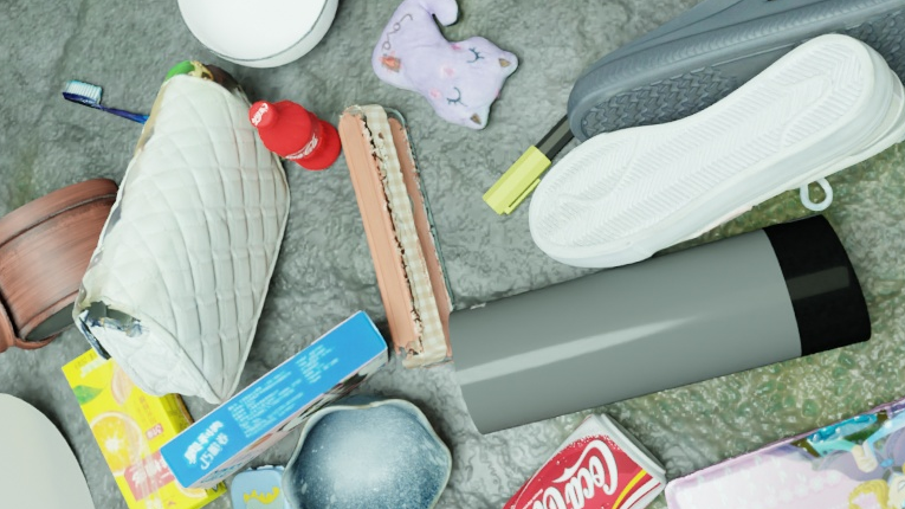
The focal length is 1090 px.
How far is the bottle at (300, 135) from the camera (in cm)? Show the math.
Edges: (251, 107), (336, 159)
Real span parallel to the image plane ~ 6.7 cm
Span in the image = sqrt((336 - 251)**2 + (159 - 107)**2) = 100 px
Depth = focal length * real span / span in the image = 1090 * 6.7 / 100 = 73.0 cm
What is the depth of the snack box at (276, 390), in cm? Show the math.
Edges: (174, 475), (380, 333)
Real span parallel to the image plane ~ 16.4 cm
Span in the image = sqrt((380 - 174)**2 + (475 - 333)**2) = 250 px
Depth = focal length * real span / span in the image = 1090 * 16.4 / 250 = 71.5 cm
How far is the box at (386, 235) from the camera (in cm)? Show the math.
Edges: (366, 105), (433, 363)
Real span parallel to the image plane ~ 18.5 cm
Span in the image = sqrt((433 - 366)**2 + (363 - 105)**2) = 267 px
Depth = focal length * real span / span in the image = 1090 * 18.5 / 267 = 75.5 cm
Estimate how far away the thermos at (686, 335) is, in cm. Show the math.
Edges: (454, 375), (856, 277)
Real span parallel to the image plane ~ 25.9 cm
Span in the image = sqrt((856 - 454)**2 + (375 - 277)**2) = 414 px
Depth = focal length * real span / span in the image = 1090 * 25.9 / 414 = 68.2 cm
